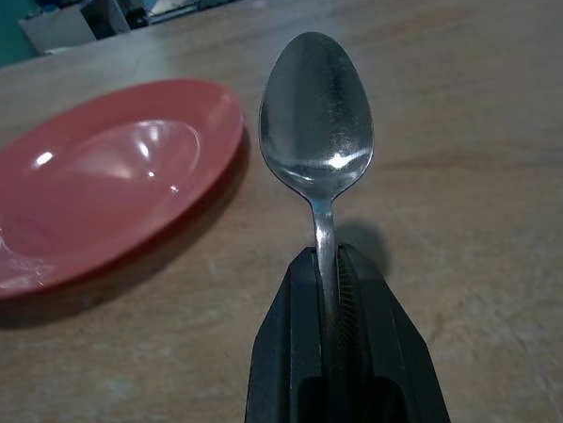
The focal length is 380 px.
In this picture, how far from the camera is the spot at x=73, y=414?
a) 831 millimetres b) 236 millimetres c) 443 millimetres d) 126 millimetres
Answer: d
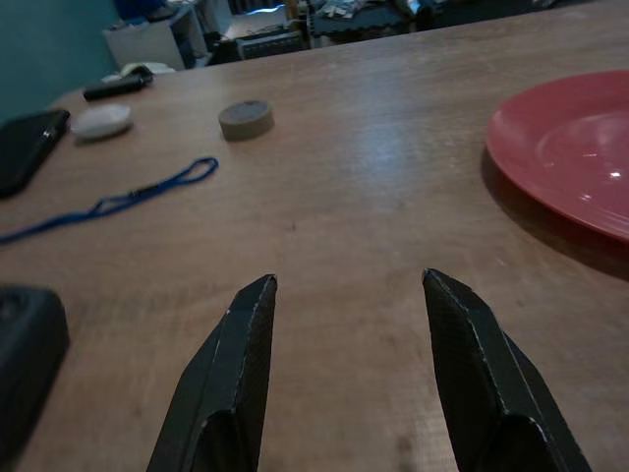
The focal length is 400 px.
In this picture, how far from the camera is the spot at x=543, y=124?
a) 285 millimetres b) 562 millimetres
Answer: a
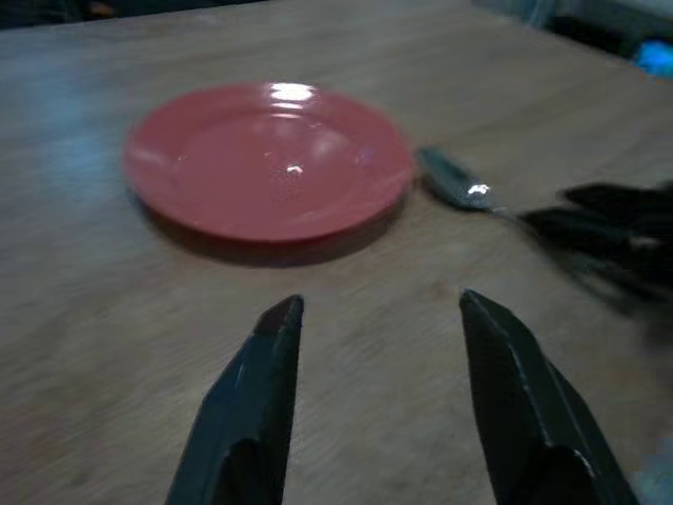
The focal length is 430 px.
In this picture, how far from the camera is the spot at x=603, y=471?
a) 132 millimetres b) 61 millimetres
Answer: b
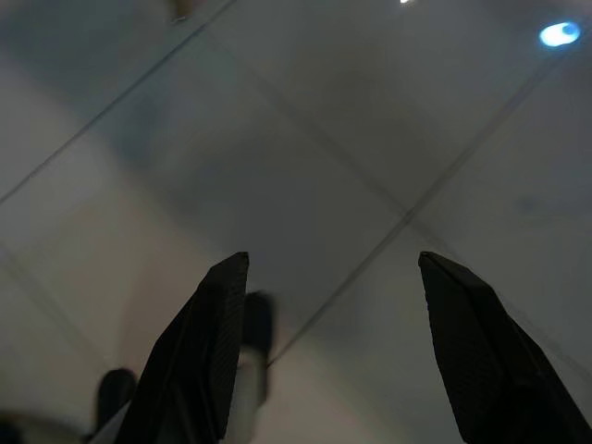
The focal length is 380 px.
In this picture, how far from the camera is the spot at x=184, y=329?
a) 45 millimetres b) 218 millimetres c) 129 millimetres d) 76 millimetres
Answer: d
